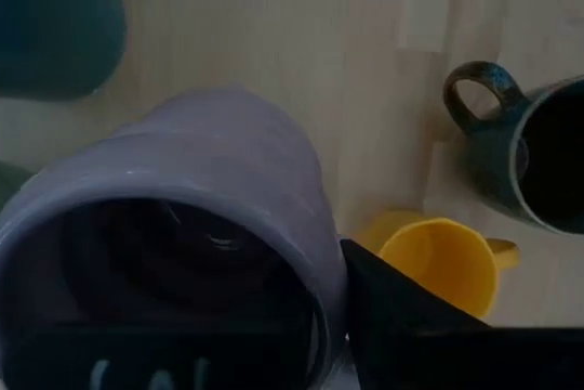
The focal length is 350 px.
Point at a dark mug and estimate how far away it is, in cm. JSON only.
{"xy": [555, 158], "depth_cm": 28.6}
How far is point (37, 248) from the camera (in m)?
0.083
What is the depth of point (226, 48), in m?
0.313
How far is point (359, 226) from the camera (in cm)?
33.2
